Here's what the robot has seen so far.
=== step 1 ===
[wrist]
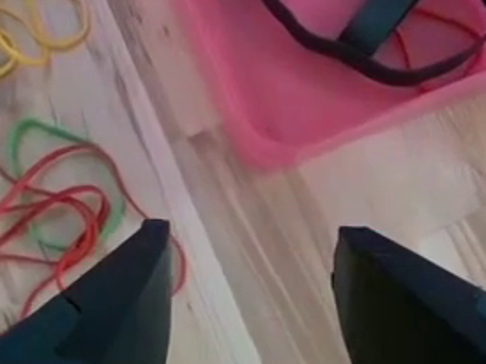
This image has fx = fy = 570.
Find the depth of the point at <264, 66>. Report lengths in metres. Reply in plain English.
Around 0.285 m.
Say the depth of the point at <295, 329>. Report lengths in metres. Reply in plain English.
The depth is 0.258 m.
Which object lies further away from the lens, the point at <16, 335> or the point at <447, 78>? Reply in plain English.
The point at <447, 78> sits farther back.
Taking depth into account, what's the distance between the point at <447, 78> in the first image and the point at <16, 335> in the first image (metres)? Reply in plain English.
About 0.273 m apart.
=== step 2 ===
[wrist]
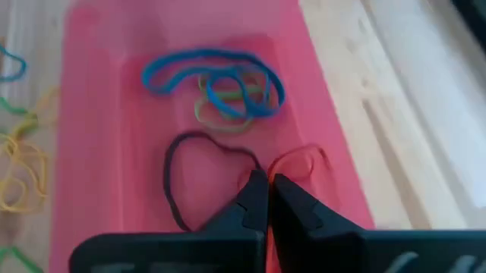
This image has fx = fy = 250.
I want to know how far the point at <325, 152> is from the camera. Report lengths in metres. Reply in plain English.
0.220 m from the camera.
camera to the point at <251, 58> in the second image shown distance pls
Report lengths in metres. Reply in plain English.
Roughly 0.247 m from the viewpoint.
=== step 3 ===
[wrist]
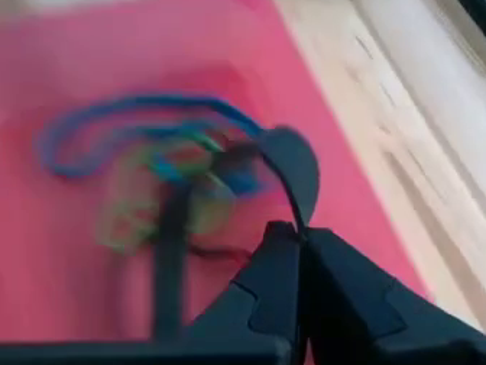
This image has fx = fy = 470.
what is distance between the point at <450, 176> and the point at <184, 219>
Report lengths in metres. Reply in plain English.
They're about 0.181 m apart.
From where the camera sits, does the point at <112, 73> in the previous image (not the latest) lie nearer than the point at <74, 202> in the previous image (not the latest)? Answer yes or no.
no
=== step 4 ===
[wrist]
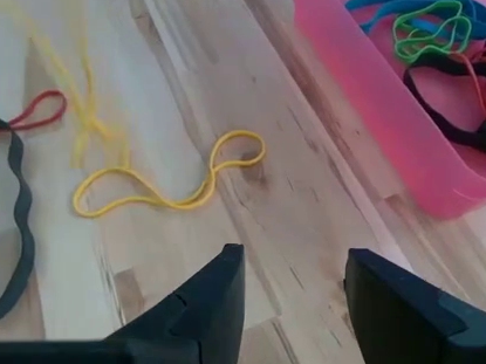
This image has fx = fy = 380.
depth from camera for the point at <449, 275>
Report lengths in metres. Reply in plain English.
Depth: 0.230 m.
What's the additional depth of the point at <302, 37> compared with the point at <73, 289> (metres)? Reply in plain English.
It's 0.104 m deeper.
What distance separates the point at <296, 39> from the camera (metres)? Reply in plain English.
Looks like 0.336 m.
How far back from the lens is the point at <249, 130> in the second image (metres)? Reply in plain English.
0.228 m from the camera.
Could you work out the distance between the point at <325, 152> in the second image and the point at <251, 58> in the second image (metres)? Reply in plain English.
Around 0.117 m, point to point.
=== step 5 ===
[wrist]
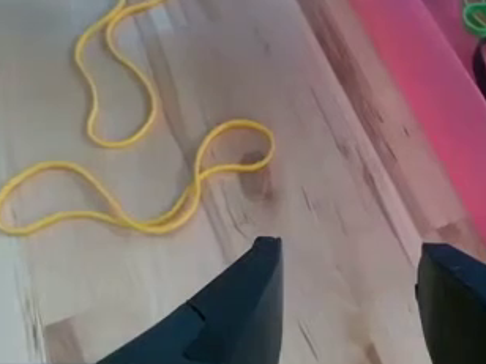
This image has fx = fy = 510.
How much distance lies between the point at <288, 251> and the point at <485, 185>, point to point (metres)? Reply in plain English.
The distance is about 0.096 m.
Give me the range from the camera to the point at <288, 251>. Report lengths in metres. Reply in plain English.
0.242 m.
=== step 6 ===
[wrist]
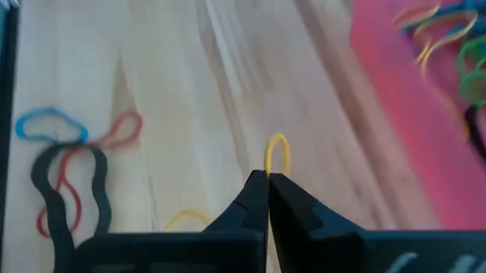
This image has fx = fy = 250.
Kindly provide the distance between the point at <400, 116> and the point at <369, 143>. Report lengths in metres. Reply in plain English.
Just about 0.034 m.
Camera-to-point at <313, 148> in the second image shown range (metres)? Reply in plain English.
Maybe 0.220 m.
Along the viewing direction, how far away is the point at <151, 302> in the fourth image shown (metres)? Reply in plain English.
Looks like 0.228 m.
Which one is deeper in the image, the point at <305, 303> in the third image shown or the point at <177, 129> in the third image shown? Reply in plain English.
The point at <177, 129> in the third image shown lies farther out.
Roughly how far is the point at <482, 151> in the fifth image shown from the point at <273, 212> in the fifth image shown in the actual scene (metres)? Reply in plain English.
That's roughly 0.101 m.
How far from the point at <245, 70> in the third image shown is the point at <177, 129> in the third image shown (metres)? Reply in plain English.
About 0.068 m apart.
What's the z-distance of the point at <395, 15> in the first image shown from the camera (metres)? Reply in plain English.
Maybe 0.286 m.
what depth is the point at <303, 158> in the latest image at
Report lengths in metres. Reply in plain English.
Approximately 0.199 m.
